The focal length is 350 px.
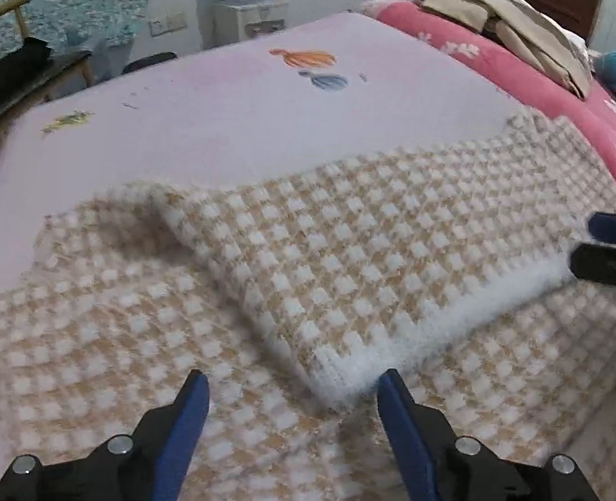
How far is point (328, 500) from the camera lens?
0.279ft

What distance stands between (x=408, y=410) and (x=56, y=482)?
0.310 feet

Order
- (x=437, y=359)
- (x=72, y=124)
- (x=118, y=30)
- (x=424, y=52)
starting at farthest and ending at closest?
(x=118, y=30) → (x=424, y=52) → (x=72, y=124) → (x=437, y=359)

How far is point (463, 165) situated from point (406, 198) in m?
0.053

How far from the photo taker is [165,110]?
0.966 feet

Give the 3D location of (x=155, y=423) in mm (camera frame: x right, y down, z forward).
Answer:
(-40, 45, 77)

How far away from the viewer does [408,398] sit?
0.092 meters

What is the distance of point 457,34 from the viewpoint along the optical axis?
1.355 feet

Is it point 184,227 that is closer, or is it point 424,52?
point 184,227

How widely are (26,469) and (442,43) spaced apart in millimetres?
560

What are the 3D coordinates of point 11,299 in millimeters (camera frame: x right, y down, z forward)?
(-145, 19, 123)

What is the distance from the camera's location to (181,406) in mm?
85

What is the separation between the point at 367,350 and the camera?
4.51 inches

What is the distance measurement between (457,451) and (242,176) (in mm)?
198

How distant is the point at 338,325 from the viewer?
120 mm

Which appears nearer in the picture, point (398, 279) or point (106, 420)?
point (106, 420)

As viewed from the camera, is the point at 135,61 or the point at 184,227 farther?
the point at 135,61

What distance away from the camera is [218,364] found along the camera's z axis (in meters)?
0.124

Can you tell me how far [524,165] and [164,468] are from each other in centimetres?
23.4

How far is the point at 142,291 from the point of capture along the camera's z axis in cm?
12.8

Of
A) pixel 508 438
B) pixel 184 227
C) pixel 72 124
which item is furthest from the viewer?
pixel 72 124

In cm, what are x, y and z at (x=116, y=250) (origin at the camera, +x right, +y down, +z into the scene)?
(-9.7, -0.2, 15.8)
